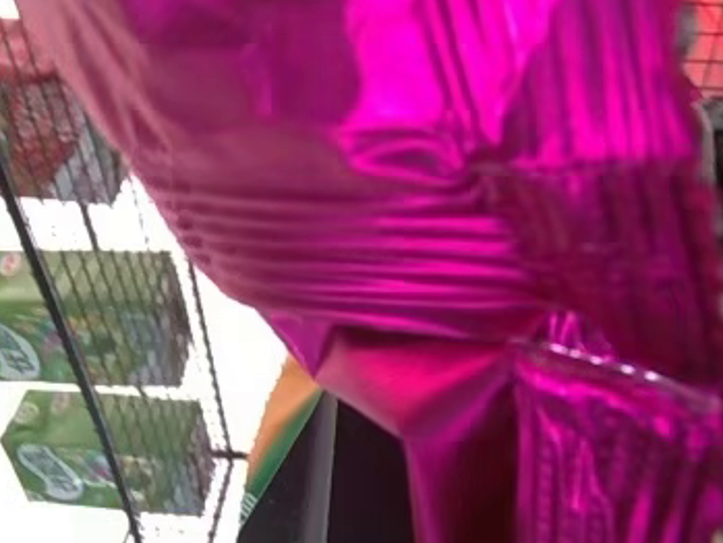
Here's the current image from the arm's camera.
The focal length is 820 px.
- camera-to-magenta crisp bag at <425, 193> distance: 5.7 cm
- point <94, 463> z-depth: 45.1 cm
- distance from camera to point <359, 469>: 6.7 cm
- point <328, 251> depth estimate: 6.0 cm
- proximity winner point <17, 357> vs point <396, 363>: point <396, 363>
